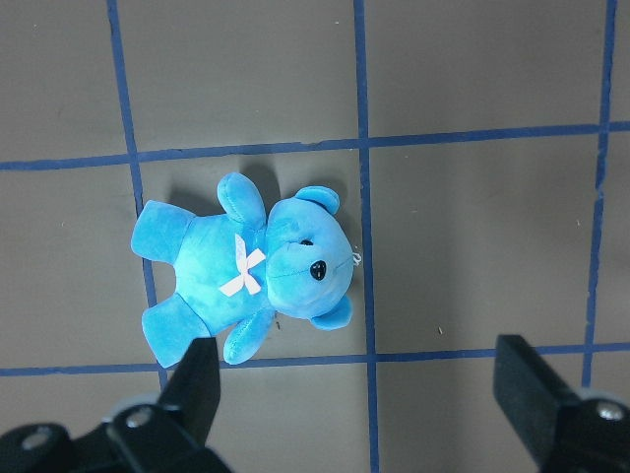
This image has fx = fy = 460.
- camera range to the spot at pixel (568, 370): 19.2 inches
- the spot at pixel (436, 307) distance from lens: 19.0 inches
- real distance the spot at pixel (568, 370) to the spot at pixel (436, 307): 6.3 inches
